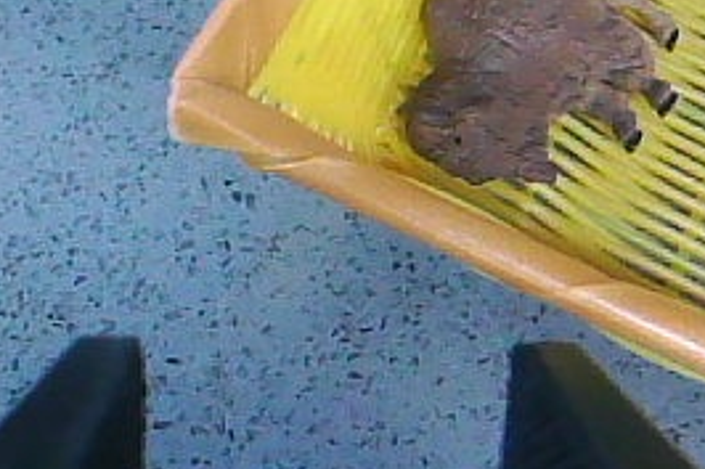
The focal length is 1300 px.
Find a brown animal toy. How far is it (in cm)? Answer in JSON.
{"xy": [542, 33], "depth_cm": 29.1}
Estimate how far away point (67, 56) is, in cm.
33.2
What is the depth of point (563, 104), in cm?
29.5
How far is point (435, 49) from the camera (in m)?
0.295
